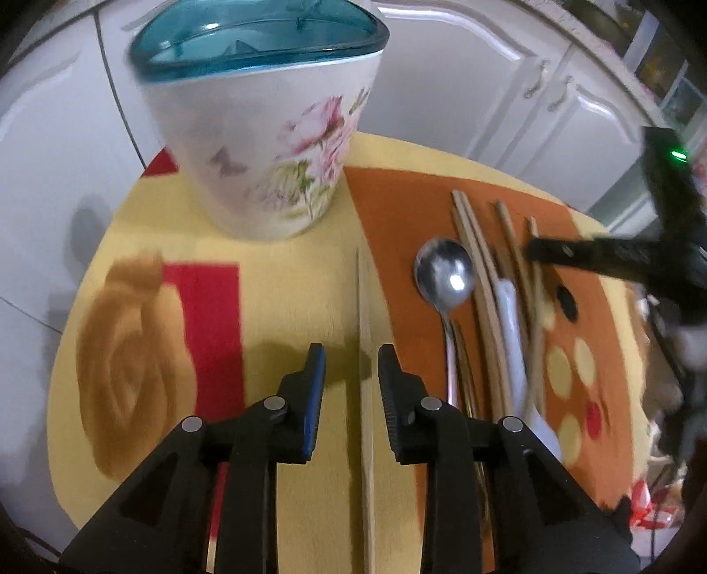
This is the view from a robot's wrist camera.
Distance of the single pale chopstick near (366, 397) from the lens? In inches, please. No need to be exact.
It's 5 inches away.

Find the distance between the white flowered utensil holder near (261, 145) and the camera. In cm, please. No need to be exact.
It's about 9 centimetres away.

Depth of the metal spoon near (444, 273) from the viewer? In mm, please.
148 millimetres from the camera.

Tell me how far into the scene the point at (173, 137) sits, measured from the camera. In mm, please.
82 millimetres or so.

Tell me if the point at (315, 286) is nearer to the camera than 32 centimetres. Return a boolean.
True

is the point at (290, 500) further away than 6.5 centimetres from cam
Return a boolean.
True

